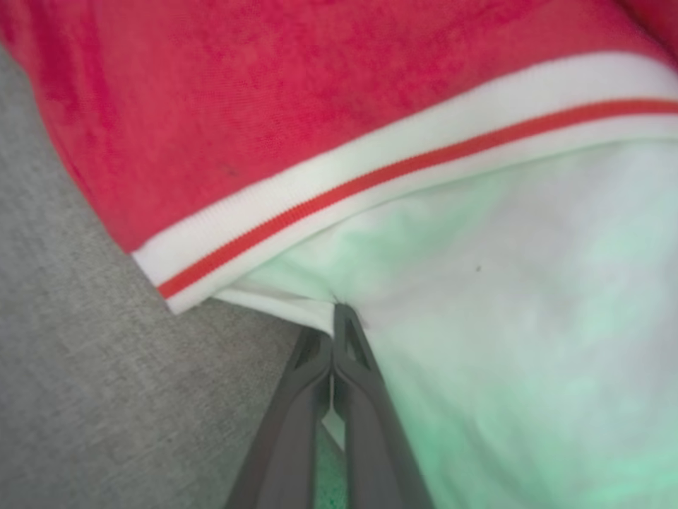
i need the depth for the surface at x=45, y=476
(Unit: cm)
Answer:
7.7 centimeters
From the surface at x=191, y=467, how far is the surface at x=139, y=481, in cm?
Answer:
1.2 centimeters
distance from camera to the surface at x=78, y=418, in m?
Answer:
0.079 meters
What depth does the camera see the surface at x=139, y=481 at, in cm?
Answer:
8.1 centimeters
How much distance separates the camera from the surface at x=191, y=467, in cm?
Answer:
8.5 centimeters
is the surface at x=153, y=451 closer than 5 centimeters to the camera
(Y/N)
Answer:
N
